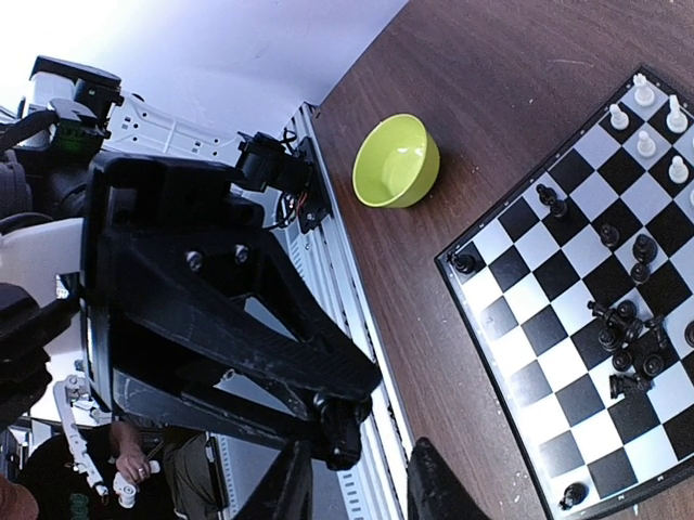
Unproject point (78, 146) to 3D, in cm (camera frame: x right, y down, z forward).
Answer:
(-16.1, -6.5, 16.9)

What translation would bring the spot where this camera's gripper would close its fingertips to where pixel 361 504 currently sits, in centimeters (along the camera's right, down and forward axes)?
(0.9, 23.4, 27.1)

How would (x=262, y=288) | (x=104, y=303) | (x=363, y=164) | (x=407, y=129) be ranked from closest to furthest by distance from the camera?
(x=104, y=303), (x=262, y=288), (x=407, y=129), (x=363, y=164)

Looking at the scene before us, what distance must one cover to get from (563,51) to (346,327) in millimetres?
414

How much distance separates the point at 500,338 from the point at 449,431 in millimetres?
107

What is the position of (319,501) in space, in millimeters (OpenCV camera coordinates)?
(-44, 324, 414)

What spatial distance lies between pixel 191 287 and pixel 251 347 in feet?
0.073

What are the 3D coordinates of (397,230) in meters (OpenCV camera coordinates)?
(0.053, -0.032, 0.435)

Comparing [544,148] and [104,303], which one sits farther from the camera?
[544,148]

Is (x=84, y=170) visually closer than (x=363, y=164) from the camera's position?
Yes

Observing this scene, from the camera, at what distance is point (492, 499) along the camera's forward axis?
0.852 ft

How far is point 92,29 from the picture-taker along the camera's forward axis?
0.457 metres

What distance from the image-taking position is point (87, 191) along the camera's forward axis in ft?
0.314

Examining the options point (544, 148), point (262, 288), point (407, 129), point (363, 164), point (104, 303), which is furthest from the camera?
point (363, 164)

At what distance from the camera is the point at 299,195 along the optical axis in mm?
603

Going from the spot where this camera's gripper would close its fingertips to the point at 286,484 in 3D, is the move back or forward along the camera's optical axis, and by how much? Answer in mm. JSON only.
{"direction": "back", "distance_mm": 24}

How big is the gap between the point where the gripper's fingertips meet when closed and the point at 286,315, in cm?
5.0

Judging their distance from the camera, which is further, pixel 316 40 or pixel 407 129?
pixel 316 40

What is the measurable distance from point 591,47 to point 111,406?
1.487 feet

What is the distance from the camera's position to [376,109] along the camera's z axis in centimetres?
52.4

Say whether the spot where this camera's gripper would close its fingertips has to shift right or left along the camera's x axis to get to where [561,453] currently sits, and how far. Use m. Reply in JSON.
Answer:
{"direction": "right", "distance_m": 0.154}

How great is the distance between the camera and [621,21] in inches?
9.74

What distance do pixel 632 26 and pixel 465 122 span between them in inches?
8.73

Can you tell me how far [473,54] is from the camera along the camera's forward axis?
1.303 ft

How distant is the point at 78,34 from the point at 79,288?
67.3cm

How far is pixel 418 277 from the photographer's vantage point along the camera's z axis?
0.393 metres

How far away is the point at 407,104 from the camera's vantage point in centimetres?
47.2
